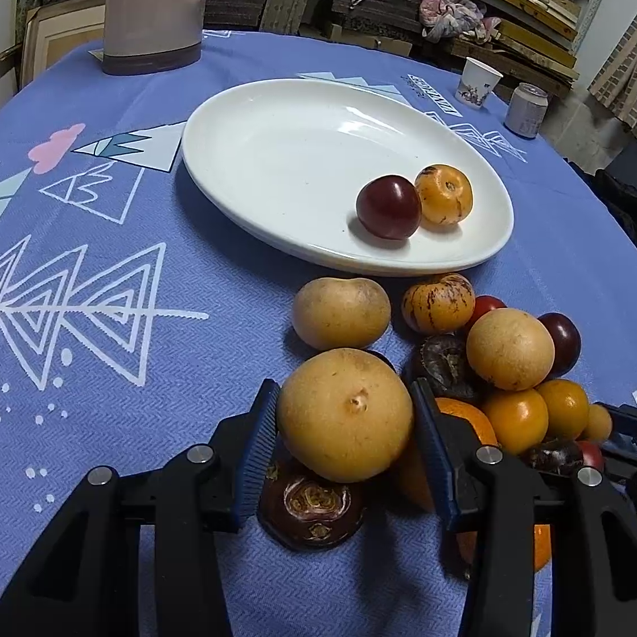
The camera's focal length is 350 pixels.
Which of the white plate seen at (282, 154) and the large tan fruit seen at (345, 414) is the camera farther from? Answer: The white plate.
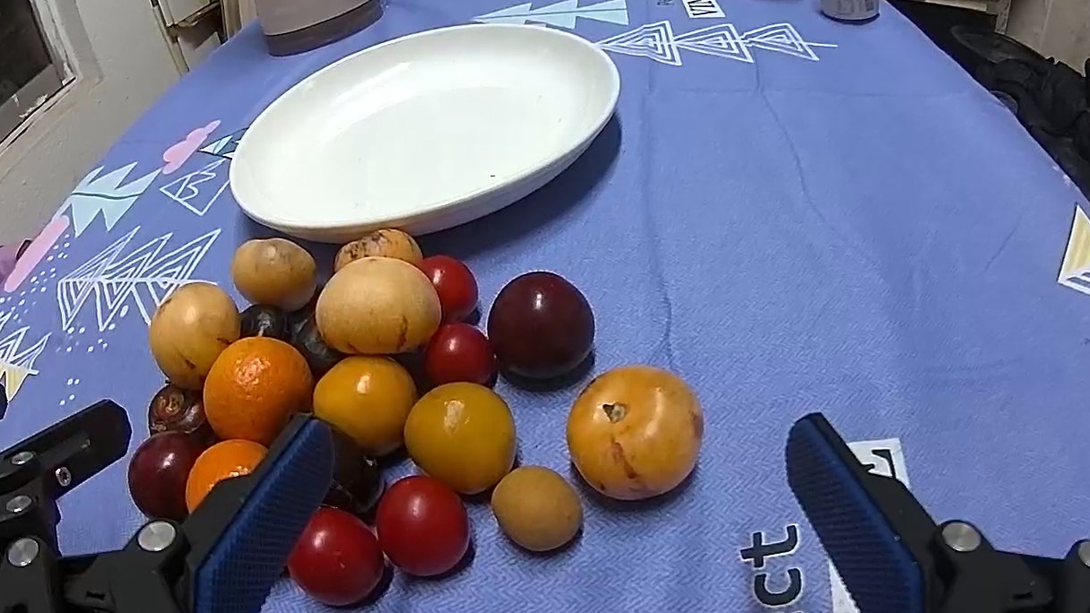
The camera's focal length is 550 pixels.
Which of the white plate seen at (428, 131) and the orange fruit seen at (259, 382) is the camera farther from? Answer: The white plate.
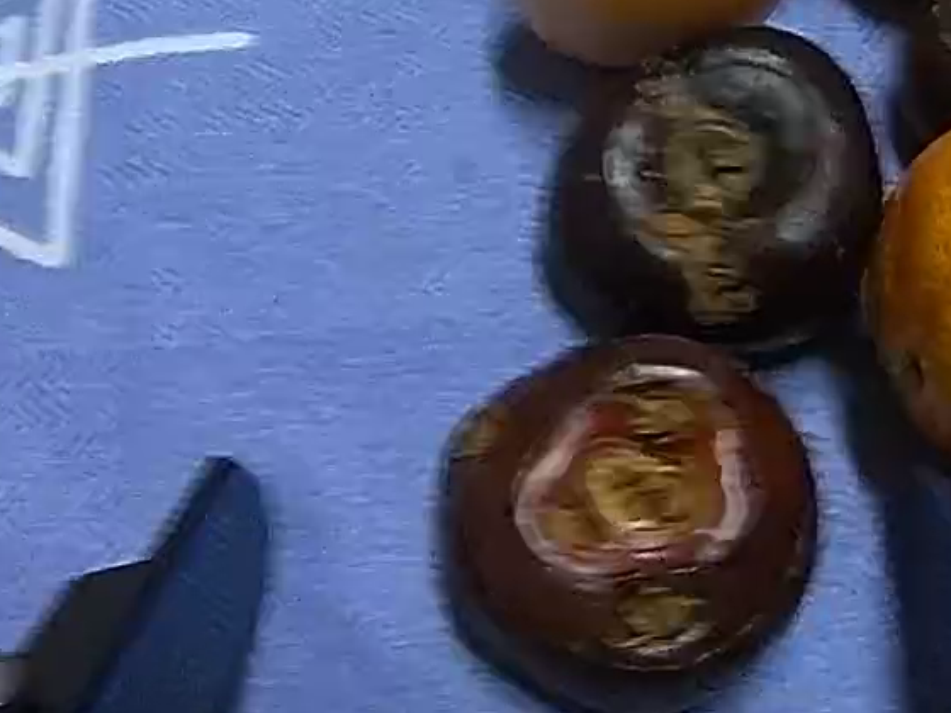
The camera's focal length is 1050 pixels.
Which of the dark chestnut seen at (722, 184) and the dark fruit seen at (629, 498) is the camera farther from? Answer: The dark chestnut.
